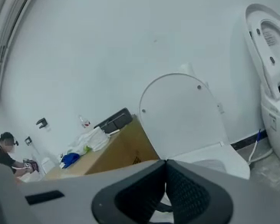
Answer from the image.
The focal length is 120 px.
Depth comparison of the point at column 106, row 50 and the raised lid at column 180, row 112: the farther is the point at column 106, row 50.
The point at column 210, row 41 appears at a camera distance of 565 mm.
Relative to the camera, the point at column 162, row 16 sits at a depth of 612 mm.
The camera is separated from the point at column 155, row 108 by 531 mm.
